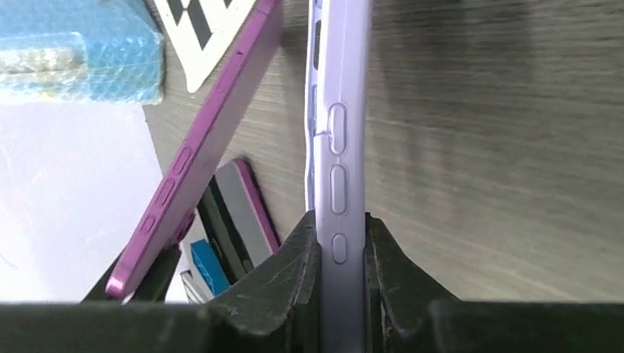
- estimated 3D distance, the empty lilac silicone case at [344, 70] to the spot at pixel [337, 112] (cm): 1.0
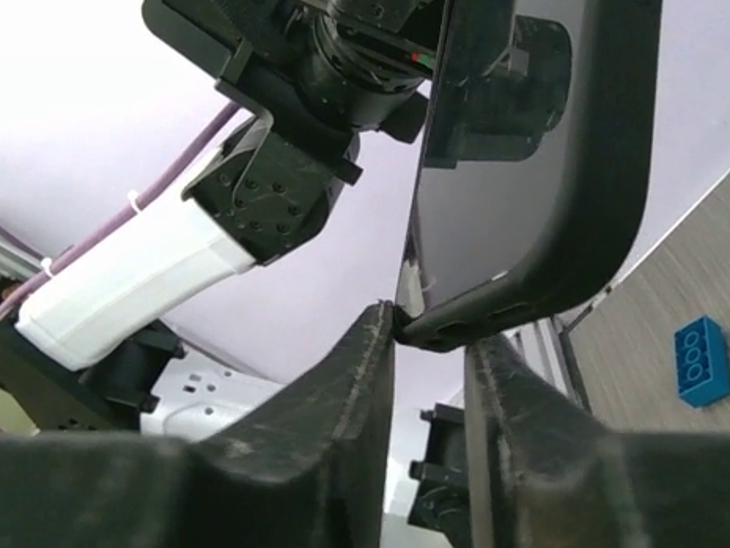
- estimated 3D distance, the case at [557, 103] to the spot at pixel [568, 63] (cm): 0.6
